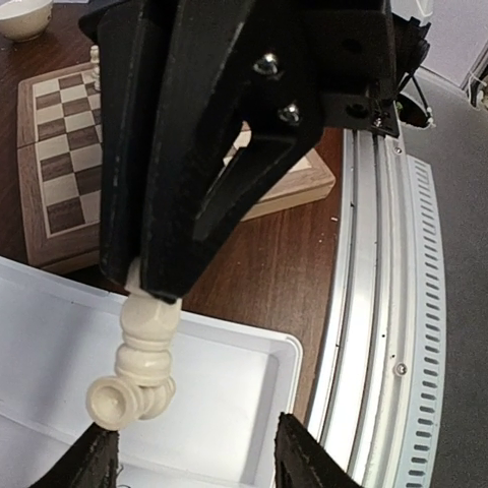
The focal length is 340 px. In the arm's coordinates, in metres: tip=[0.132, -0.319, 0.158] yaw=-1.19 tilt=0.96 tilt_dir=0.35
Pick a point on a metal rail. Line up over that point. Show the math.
Metal rail: at (378, 305)
Where the gripper would land: (189, 435)
Gap right in the picture ≈ 0.166 m
Gap up in the picture ≈ 0.099 m
Picture right, in the arm's axes = (cos(yaw), sin(yaw)) = (cos(-1.19), sin(-1.19)) = (0.372, -0.928)
Picture up, in the arm's axes = (-sin(yaw), cos(yaw)) = (0.928, 0.372)
Move = gap right × picture right + gap up × picture up = 0.166 × (0.372, -0.928) + 0.099 × (0.928, 0.372) = (0.154, -0.117) m
New position = tip + move = (0.132, -0.319) + (0.154, -0.117) = (0.286, -0.436) m
Distance to move = √(0.154² + (-0.117)²) = 0.193 m
Lined up before moving (within 0.02 m)? 0.193 ≥ 0.02, so no
